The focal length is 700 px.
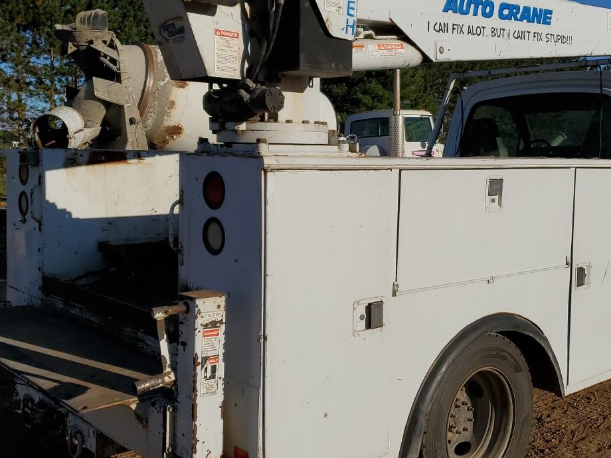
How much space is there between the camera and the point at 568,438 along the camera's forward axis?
4.56 meters

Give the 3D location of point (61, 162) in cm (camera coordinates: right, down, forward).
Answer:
(-143, -39, 424)

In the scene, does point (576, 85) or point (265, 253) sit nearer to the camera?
point (265, 253)

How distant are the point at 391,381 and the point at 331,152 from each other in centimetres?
105

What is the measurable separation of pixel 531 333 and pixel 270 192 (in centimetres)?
179

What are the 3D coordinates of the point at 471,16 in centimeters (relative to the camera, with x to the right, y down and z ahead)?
(101, -129, 421)

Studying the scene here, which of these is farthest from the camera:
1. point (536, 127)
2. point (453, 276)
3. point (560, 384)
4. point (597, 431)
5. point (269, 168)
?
point (536, 127)

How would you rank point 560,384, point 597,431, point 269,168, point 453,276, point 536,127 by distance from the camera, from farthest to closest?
point 536,127, point 597,431, point 560,384, point 453,276, point 269,168

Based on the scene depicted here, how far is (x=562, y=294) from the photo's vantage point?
150 inches

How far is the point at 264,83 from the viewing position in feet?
11.1

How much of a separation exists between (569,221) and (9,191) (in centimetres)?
343

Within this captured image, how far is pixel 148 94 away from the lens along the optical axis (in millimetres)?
5812

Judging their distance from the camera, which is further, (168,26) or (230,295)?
(168,26)

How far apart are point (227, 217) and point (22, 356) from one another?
1432 mm

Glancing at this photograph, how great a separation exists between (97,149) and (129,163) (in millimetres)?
224

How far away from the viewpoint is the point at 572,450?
4.37m

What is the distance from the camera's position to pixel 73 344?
3631 millimetres

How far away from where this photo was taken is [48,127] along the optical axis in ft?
15.9

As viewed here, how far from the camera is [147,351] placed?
3361 mm

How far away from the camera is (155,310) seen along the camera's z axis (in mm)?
2458

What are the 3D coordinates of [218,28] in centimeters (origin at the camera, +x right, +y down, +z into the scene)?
(-39, -91, 320)

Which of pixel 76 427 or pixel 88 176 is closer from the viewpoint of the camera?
pixel 76 427

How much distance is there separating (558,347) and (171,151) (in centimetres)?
272
